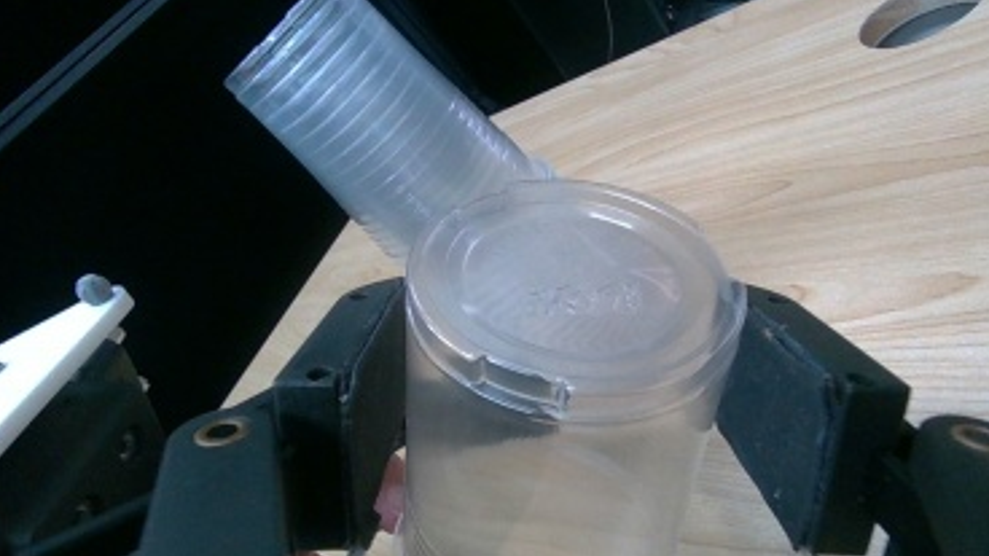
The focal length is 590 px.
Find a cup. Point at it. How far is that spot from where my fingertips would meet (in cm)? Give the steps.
Where the fingertips would meet: pixel (548, 331), depth ≈ 11.2 cm
Cup: pixel (576, 299), depth ≈ 9.3 cm
Ahead = object depth - fingertip depth = 9.3 - 11.2 = -1.9 cm
Right of the fingertips ≈ 0.3 cm
Down from the fingertips ≈ -0.6 cm
Distance = sqrt(ahead^2 + right^2 + down^2) = sqrt((-1.9)^2 + 0.3^2 + (-0.6)^2) = 2.0 cm
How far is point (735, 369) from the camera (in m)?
0.098
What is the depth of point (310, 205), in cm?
100.9
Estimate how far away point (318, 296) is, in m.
0.578
